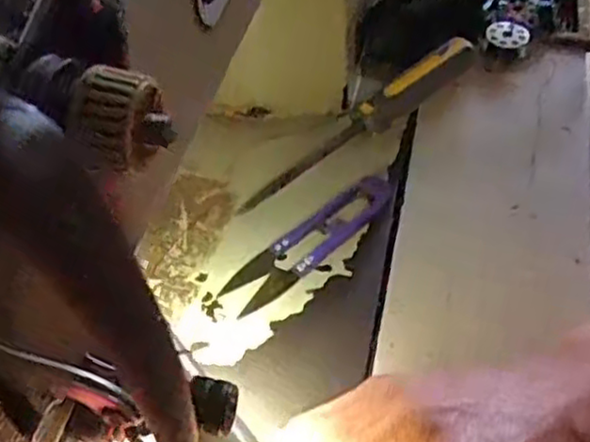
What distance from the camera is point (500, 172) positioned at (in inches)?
14.53

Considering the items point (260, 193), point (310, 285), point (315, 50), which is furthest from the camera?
point (315, 50)

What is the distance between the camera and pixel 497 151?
1.231ft

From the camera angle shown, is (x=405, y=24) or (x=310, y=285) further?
(x=405, y=24)

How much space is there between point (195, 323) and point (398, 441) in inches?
5.06

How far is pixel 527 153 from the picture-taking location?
1.228 feet

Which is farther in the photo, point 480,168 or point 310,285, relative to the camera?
point 480,168

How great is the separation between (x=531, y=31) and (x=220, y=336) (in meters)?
0.27

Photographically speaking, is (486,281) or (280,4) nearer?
(486,281)

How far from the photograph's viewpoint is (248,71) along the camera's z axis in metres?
0.43

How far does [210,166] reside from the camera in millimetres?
383

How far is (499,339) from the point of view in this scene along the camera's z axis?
0.30m

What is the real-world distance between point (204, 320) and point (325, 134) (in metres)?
0.14

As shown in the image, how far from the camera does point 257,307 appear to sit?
320mm

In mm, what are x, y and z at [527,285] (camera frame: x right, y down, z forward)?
(107, 30, 325)

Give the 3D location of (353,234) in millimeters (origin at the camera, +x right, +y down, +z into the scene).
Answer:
(28, 7, 343)

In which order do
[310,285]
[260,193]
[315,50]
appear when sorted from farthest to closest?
[315,50] > [260,193] > [310,285]

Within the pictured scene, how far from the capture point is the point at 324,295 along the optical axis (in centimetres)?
32.4

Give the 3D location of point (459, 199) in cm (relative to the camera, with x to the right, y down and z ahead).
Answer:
(8.4, -1.1, 36.0)

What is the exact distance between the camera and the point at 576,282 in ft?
1.07

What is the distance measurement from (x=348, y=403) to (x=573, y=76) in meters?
0.27

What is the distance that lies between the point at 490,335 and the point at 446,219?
72 millimetres

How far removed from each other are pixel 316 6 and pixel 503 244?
0.16 metres
